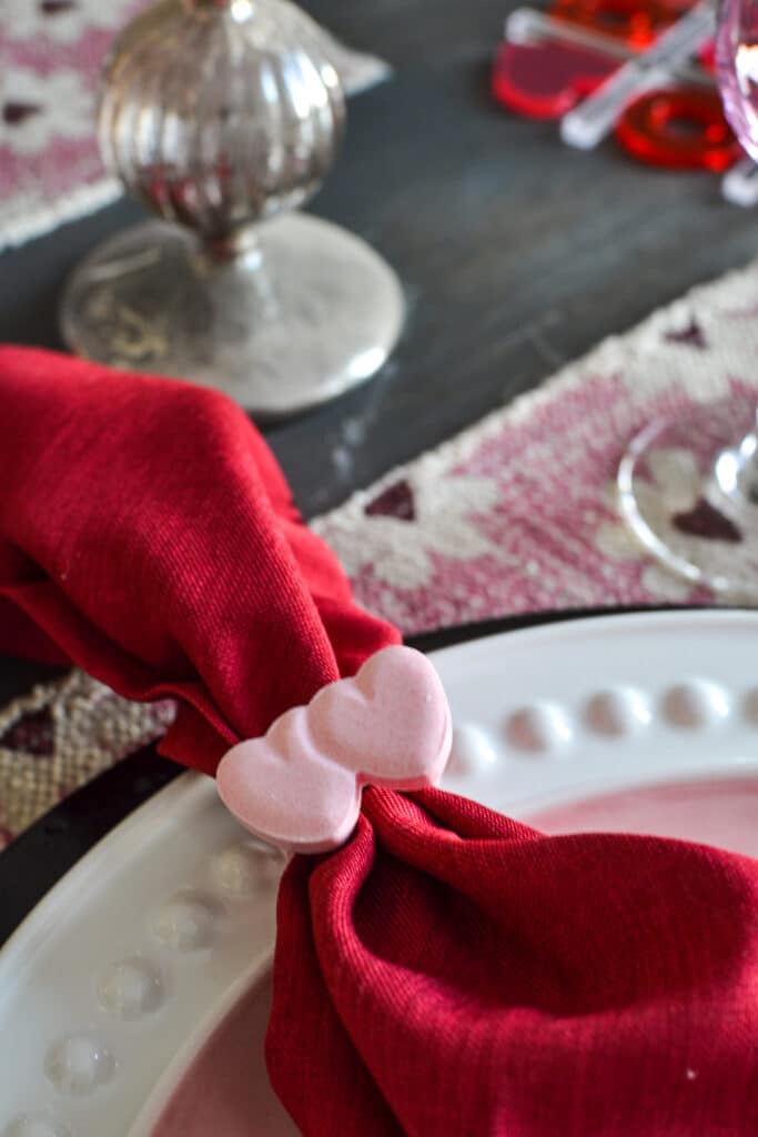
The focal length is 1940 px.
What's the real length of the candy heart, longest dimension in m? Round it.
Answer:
0.05 m or so.
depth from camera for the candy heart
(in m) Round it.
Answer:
The candy heart sits about 0.37 m away.
